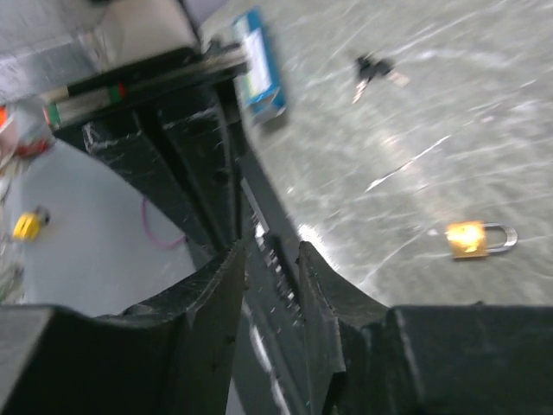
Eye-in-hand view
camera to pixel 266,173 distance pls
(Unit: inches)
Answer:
19.3in
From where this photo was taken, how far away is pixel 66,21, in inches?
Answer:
3.1in
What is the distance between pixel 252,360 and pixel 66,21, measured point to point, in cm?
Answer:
40.1cm
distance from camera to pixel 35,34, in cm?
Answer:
7.7cm
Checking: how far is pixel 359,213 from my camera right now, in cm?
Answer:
40.8cm
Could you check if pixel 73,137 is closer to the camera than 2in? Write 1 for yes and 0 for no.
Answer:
0
